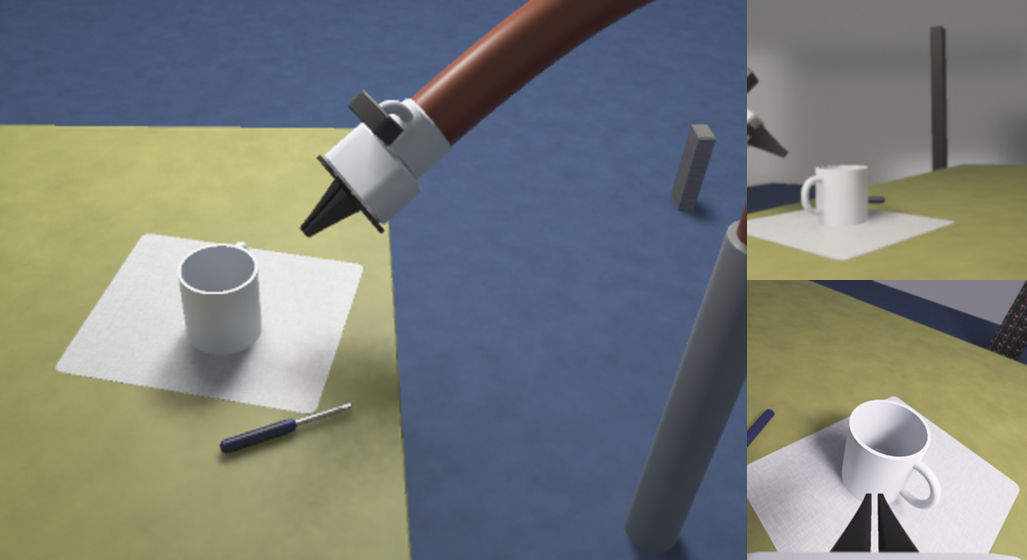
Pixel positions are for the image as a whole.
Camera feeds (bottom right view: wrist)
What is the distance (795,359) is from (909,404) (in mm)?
259

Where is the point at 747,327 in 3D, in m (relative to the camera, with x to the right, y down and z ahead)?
(-0.338, -0.225, 0.492)

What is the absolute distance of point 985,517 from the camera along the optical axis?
269 mm

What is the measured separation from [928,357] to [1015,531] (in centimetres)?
45.2

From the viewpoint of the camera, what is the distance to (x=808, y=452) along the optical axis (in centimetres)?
27.5

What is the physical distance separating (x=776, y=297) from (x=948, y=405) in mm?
681

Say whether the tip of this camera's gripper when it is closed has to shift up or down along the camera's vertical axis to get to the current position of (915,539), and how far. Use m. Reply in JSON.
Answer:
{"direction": "down", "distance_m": 0.077}

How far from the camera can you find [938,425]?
38.2 cm

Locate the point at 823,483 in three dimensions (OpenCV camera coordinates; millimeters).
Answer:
(-76, 76, 248)

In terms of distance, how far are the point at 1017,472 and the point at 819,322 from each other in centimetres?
61.0

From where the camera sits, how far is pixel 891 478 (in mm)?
209

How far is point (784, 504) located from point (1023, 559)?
0.267 m

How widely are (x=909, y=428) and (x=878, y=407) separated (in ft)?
0.149

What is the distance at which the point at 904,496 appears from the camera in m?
0.237

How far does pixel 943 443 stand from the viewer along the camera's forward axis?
35.0 cm

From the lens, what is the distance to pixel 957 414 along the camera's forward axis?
423mm

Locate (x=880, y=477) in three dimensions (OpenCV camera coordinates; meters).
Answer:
(-0.007, 0.057, 0.207)

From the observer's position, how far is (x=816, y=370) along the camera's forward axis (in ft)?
1.386

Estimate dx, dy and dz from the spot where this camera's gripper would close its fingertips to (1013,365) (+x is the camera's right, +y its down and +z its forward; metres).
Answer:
(0.400, -0.219, 0.557)

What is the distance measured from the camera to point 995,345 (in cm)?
234.6

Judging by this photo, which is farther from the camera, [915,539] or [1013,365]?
[1013,365]
